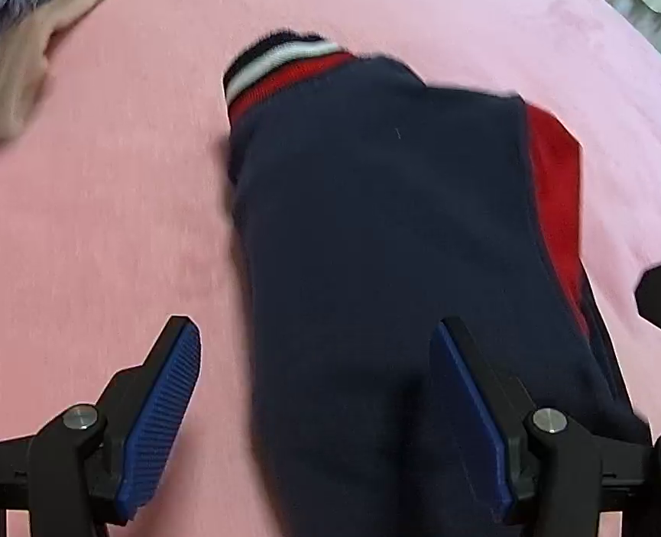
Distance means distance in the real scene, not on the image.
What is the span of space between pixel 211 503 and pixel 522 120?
0.599 feet

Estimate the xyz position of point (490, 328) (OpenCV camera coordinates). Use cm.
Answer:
(5.0, 2.0, 14.2)

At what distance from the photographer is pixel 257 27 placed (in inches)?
12.07

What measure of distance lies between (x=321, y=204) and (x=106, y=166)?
0.122m

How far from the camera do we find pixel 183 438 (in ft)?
0.499

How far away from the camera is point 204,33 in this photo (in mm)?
292

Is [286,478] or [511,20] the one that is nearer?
[286,478]

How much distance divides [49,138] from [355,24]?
0.819 feet

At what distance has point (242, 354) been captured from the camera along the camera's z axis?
0.176 metres

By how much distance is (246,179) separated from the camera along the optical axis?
177 mm

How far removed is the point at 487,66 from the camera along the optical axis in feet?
1.153

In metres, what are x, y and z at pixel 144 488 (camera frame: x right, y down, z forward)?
(-0.031, 0.039, 0.071)

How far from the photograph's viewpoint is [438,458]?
0.410 feet

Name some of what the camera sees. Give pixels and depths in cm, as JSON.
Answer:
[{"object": "pink bed", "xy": [7, 225], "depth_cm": 17.7}]

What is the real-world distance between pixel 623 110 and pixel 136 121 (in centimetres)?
41.9

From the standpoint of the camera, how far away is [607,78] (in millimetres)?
402

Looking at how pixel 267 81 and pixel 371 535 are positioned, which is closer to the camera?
pixel 371 535

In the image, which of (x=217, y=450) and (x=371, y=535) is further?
(x=217, y=450)
